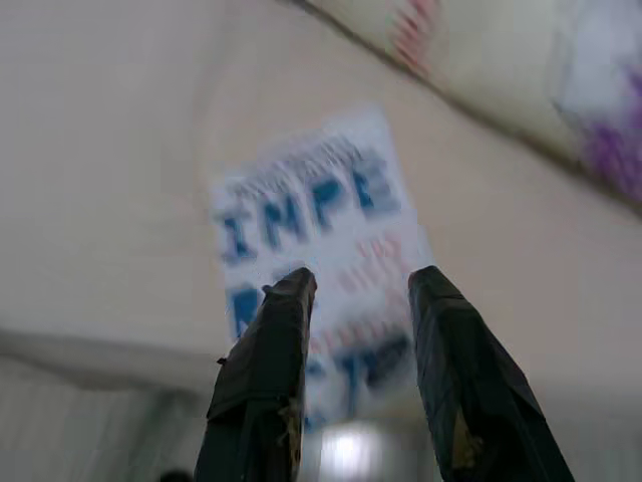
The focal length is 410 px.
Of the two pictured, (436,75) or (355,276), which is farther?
(436,75)

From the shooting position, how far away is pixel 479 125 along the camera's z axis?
0.954 feet

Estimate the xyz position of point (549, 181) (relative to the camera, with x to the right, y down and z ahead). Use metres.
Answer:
(0.156, -0.037, 0.278)

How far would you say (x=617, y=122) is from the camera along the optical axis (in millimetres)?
227

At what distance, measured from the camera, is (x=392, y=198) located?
10.18 inches

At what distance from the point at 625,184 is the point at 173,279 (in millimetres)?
302

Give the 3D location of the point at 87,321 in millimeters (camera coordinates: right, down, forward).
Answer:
(-175, 65, 297)

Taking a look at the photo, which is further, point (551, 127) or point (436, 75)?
point (436, 75)

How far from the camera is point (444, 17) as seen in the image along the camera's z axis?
27.8 centimetres

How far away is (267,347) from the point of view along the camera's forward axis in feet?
0.236

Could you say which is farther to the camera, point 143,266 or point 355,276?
point 143,266

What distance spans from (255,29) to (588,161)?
309 mm

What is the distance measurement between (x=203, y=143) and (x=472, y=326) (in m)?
0.308

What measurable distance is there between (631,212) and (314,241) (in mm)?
210

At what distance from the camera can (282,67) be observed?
364mm

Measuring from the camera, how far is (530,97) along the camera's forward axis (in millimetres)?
254

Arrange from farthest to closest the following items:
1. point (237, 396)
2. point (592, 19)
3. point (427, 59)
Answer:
point (427, 59)
point (592, 19)
point (237, 396)

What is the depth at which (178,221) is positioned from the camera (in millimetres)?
311

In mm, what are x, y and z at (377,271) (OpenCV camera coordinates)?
(33, 22, 243)

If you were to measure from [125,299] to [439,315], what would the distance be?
27.5 cm

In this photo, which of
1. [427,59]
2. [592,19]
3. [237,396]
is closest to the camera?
[237,396]

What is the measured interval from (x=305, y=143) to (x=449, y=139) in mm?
105

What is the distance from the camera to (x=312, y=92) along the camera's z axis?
347 mm
